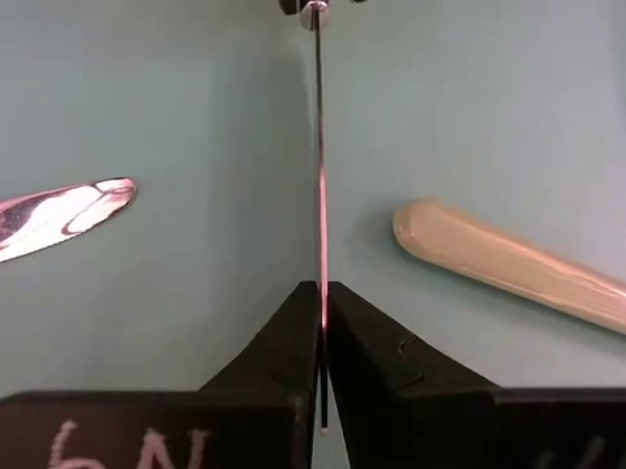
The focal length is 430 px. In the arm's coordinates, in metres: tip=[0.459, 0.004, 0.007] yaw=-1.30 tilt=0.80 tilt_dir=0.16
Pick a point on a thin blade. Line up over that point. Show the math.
Thin blade: pixel (320, 155)
Going straight down, the gripper lands at: (326, 306)
Gap right in the picture ≈ -0.001 m
Gap up in the picture ≈ 0.043 m
Picture right, in the arm's axes = (cos(yaw), sin(yaw)) = (cos(-1.30), sin(-1.30)) = (0.267, -0.964)
Picture up, in the arm's axes = (-sin(yaw), cos(yaw)) = (0.964, 0.267)
Move = gap right × picture right + gap up × picture up = -0.001 × (0.267, -0.964) + 0.043 × (0.964, 0.267) = (0.041, 0.012) m
Goal = tip + move = (0.459, 0.004) + (0.041, 0.012) = (0.500, 0.016) m
Length of the move = √(0.041² + 0.012²) = 0.043 m
Lined up to begin with (within 0.02 m)? 0.043 ≥ 0.02, so no
